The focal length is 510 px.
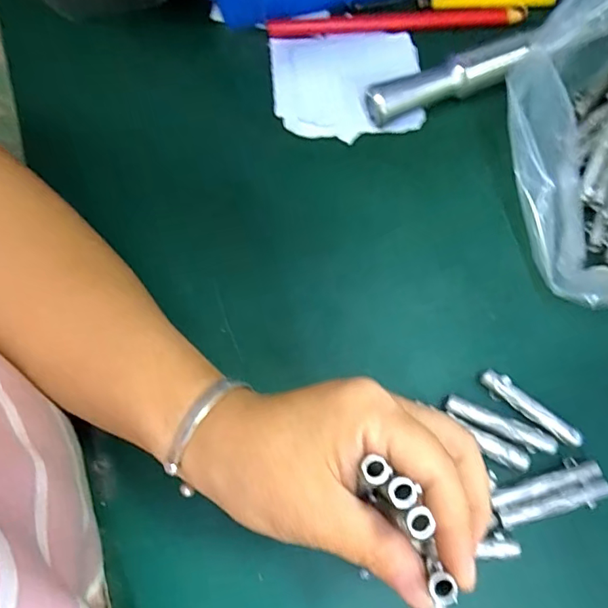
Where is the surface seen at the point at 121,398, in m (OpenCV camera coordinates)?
(-0.073, 0.038, 0.207)

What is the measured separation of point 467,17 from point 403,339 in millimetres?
220

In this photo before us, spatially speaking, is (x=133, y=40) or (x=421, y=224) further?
(x=133, y=40)

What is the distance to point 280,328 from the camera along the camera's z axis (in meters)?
0.293

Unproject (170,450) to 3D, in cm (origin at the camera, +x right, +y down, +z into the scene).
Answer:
(-5.2, 5.8, 19.8)

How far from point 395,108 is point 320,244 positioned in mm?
94

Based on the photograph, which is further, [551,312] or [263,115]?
[263,115]

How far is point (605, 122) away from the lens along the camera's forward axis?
308mm

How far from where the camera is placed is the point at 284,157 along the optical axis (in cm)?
32.5

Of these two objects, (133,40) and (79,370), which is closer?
(79,370)

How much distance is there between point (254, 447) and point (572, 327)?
0.203 metres

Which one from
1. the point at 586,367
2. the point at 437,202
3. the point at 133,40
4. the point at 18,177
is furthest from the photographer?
the point at 133,40

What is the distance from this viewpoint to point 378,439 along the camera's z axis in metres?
0.174

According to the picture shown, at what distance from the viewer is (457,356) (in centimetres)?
27.7

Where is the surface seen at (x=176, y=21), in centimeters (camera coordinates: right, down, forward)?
(-8.1, -18.1, 35.8)

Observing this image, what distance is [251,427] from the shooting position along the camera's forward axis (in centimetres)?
18.6

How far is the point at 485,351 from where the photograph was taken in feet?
0.911

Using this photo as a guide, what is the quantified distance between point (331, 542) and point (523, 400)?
0.141m

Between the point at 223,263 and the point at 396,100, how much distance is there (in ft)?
0.466

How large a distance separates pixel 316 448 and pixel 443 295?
0.148m

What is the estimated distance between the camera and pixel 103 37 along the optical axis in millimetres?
359

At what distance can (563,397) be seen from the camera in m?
0.282

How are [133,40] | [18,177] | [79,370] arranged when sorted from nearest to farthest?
[79,370]
[18,177]
[133,40]
